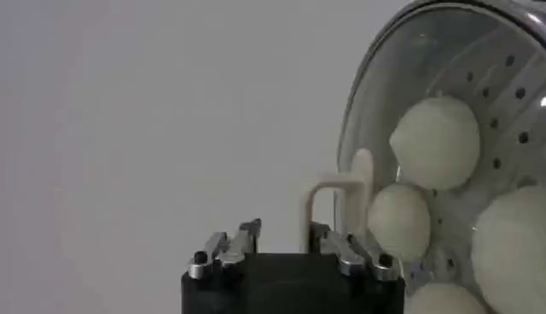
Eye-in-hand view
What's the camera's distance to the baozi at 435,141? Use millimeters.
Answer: around 205 millimeters
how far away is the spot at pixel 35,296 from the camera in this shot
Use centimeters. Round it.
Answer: around 53 centimeters
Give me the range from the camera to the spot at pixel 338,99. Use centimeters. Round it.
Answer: around 50 centimeters
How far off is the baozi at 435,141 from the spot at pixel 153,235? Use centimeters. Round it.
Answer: around 49 centimeters
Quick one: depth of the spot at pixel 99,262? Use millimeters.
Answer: around 528 millimeters
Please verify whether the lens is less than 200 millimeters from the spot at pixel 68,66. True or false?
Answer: false
